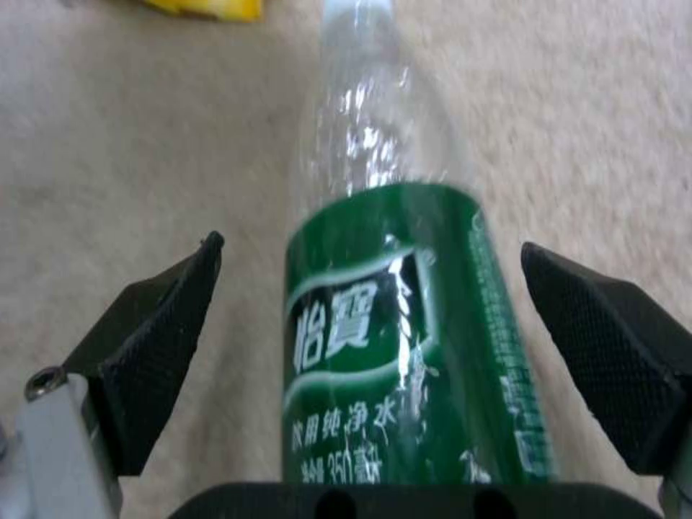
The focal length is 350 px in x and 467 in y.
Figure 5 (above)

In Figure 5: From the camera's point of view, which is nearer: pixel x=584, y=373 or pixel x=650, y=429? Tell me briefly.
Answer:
It looks like pixel x=650, y=429 is nearer.
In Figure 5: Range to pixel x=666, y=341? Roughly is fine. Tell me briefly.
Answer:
Around 3 in.
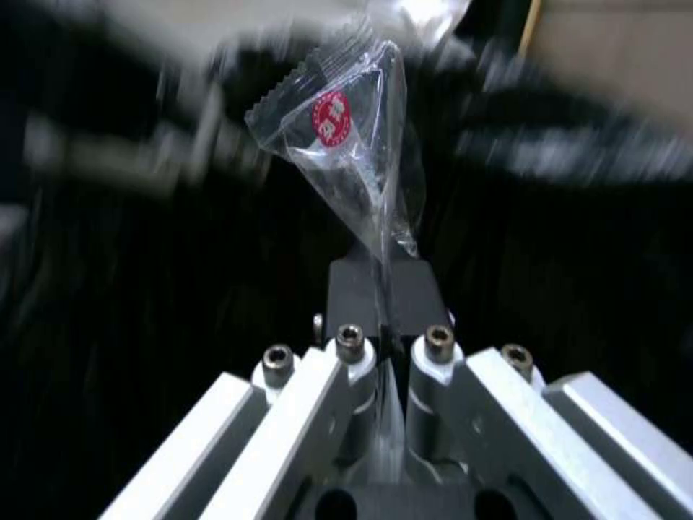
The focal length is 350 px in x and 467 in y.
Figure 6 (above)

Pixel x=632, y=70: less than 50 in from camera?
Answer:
yes
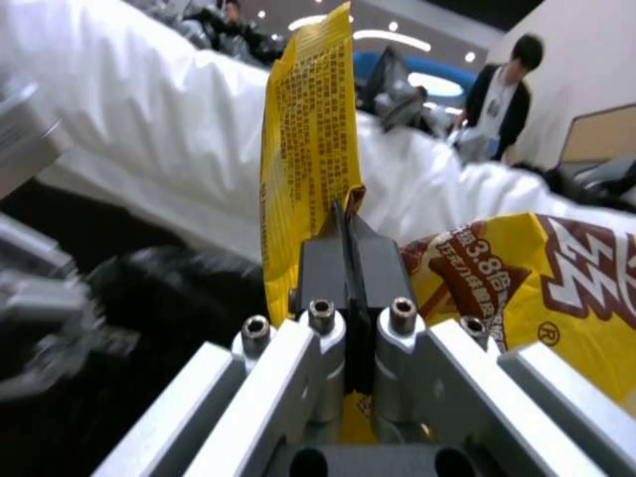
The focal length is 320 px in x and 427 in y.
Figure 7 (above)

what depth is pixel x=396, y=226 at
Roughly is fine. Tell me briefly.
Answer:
It's 17 in away.
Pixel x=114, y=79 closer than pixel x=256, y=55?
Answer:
yes
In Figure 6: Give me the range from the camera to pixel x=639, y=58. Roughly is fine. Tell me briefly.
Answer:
It's 24 in away.
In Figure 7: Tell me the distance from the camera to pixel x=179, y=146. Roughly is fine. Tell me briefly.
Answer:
Somewhere near 17 in.
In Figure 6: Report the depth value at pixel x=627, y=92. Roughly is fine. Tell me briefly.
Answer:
It's about 24 in away.
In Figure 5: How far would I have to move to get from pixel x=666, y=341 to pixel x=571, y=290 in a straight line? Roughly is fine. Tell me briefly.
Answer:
I'd say 1 in.
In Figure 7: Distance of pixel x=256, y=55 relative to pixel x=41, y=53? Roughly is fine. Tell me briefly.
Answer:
Looks like 16 in.
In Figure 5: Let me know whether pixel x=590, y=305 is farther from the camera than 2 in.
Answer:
yes
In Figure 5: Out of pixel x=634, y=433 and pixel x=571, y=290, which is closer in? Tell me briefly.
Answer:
Pixel x=634, y=433, it seems.
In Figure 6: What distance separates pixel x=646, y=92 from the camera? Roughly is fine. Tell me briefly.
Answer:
Around 23 in.
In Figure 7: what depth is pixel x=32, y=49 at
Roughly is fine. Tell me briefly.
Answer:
17 in, roughly.
